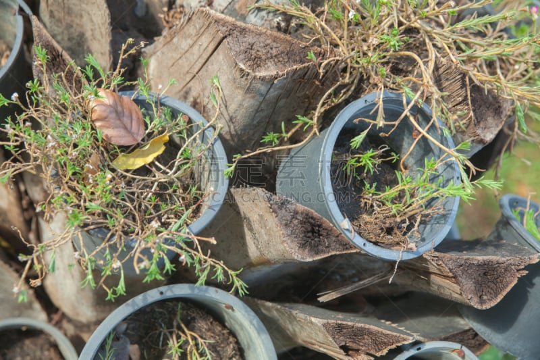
**How far back from the lens is the yellow leaf at (142, 154)? Tell me briefly.**
Estimated at 72.5 cm.

**The grey plastic pot at (205, 300) is how far from the camera? Tell me briefly.**
Maybe 77.4 cm.

**Please identify which of pixel (30, 201) and pixel (379, 98) is nearest the camera. Tell me briefly.**
Pretty sure it's pixel (379, 98).

**I want to know how far pixel (248, 11) is from the camera. Tell me briefly.**
It's roughly 77.2 cm from the lens.

**Range to pixel (389, 15)? Tell me briefly.**
About 75.5 cm from the camera.

